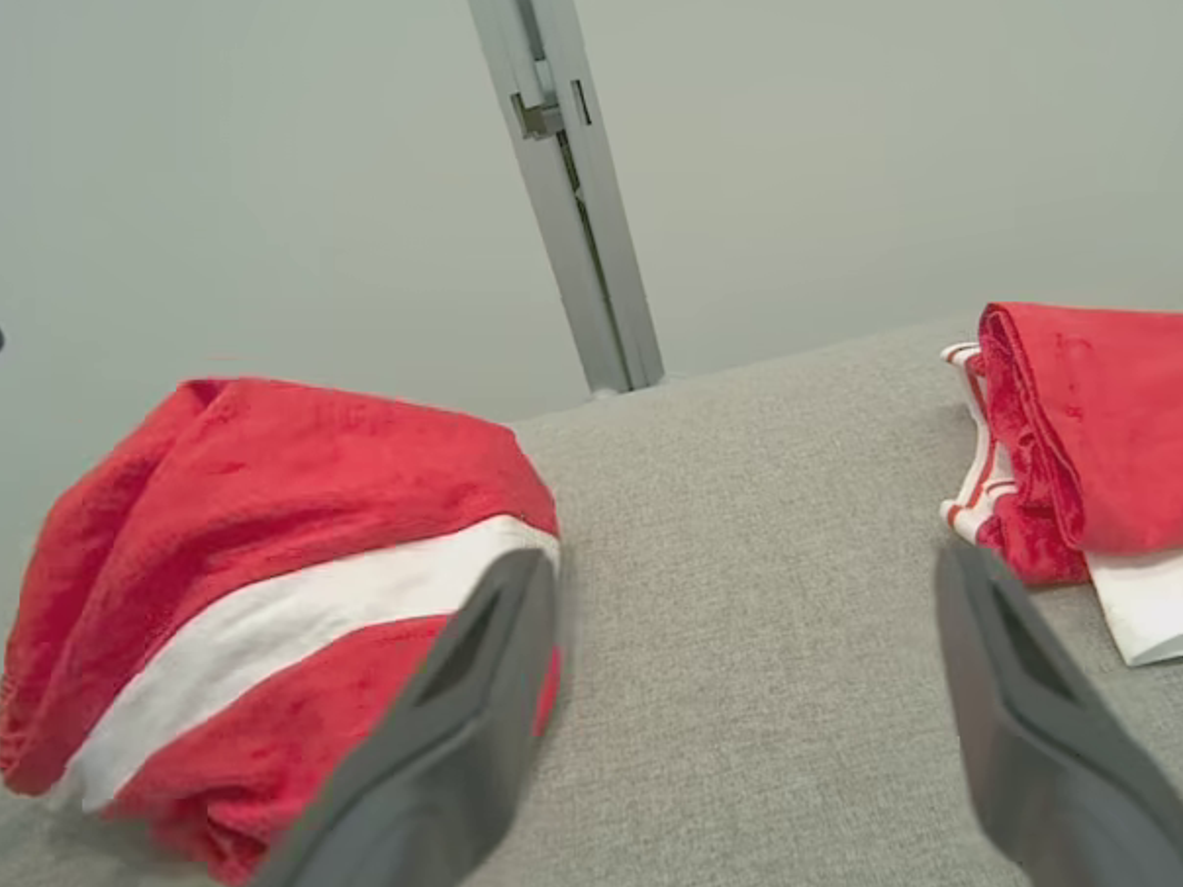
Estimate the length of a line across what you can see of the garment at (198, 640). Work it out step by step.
Physical span ≈ 16.1 cm
Endpoints: (56, 789), (422, 407)
Apparent span = sqrt((422 - 56)^2 + (789 - 407)^2) = 529 px
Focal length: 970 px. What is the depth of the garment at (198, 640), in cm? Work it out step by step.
Depth = focal length * physical span / apparent span = 970 * 16.1 / 529 = 29.5 cm
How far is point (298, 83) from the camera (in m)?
0.759
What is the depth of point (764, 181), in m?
0.811
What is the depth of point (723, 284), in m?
0.852
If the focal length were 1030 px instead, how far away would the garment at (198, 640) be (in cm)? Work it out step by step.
Depth = focal length * physical span / apparent span = 1030 * 16.1 / 529 = 31.3 cm
